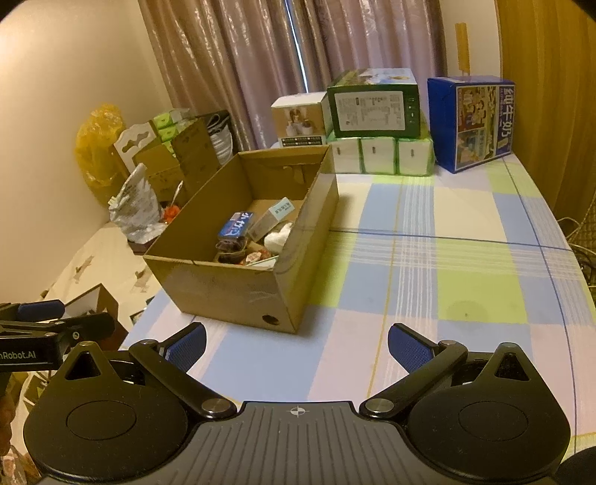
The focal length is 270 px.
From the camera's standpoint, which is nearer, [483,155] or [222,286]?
[222,286]

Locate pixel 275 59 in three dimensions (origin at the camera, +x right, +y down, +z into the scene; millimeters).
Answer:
(-118, -1166, 1339)

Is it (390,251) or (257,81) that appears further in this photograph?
(257,81)

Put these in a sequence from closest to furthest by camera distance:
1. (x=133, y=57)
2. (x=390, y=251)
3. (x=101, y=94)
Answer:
1. (x=390, y=251)
2. (x=101, y=94)
3. (x=133, y=57)

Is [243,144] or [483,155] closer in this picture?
[483,155]

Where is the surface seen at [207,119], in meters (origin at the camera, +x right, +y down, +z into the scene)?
(-0.543, -0.865, 1.523)

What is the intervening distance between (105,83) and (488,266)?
2114 millimetres

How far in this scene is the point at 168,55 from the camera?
4.757ft

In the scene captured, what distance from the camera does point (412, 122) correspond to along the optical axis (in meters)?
0.52

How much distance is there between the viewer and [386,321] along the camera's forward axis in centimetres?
36.3

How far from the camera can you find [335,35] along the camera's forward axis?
1152mm

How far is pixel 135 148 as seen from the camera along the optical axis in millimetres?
1310

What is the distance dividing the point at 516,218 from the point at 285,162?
50.1cm

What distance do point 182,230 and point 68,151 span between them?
145.5 cm

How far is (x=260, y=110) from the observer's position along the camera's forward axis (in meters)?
1.62

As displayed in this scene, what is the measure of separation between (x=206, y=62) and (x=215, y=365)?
1.86 metres

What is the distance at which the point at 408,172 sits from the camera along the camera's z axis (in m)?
0.60

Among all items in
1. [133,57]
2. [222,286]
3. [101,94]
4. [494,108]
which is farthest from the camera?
[133,57]

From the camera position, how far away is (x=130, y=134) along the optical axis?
128.8 centimetres

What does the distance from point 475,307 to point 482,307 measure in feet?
0.04

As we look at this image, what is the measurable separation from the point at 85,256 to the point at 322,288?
1483mm

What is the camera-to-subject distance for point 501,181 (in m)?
0.53

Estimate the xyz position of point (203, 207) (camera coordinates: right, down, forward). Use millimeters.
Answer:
(-168, -94, 488)
